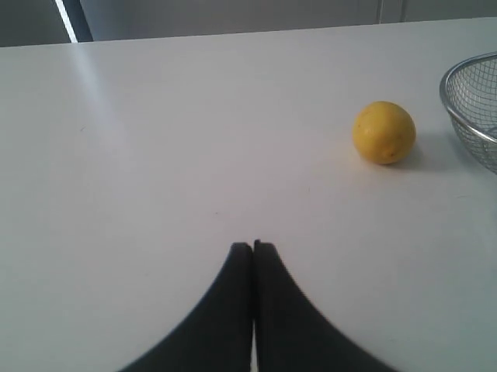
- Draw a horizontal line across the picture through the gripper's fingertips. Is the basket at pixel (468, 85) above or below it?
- above
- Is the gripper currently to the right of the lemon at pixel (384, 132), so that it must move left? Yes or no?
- no
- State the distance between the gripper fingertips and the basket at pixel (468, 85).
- 37.6 centimetres
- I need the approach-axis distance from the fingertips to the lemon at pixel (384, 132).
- 23.1 centimetres
